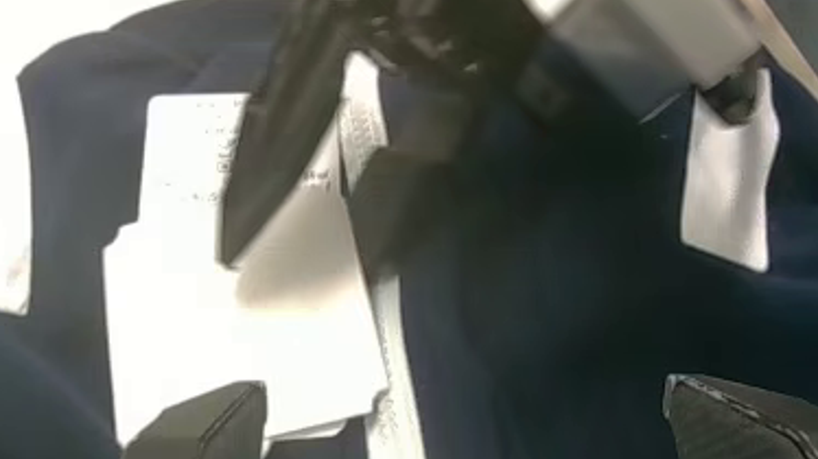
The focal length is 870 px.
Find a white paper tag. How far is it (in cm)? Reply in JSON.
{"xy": [200, 326], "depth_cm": 23.7}
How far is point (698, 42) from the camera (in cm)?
17.1
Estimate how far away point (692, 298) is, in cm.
22.1
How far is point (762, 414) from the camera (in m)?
0.09
